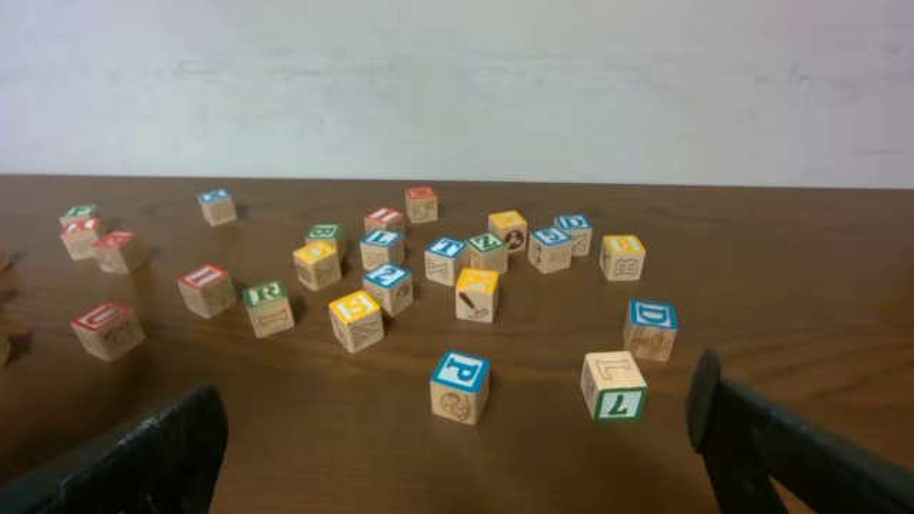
1. For someone standing in front of the camera and facing it, is the yellow-topped cube at (316, 257) to their left or right?
Right
2. Laying a cloth over one half of the frame, right or left, which half leaves the yellow-faced cube at (623, 252) covered?
Right
3. Working left-to-right across the frame, which of the yellow-topped cube at (316, 257) and the yellow-faced cube at (623, 252) gets handled last, the yellow-faced cube at (623, 252) or the yellow-topped cube at (316, 257)?
The yellow-faced cube
